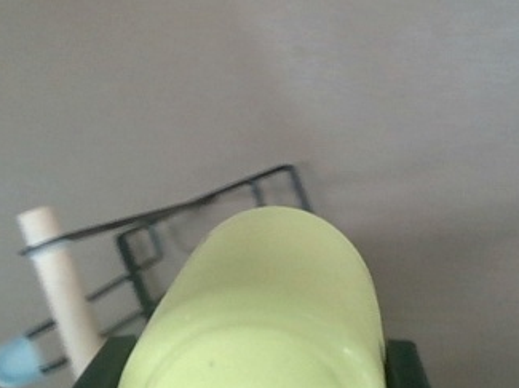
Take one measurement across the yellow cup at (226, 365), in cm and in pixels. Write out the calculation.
True span ≈ 5.3 cm
Edge pixels: (126, 365), (382, 365)
Span in pixels = 382 − 126 = 256 px
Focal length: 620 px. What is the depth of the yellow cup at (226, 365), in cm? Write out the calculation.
Depth = focal length × true span / span in pixels = 620 × 5.3 / 256 = 12.8 cm
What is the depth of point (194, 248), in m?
0.414
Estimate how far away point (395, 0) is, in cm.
38.2
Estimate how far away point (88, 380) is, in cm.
13.2
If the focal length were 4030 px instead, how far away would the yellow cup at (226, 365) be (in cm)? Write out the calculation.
Depth = focal length × true span / span in pixels = 4030 × 5.3 / 256 = 83.4 cm
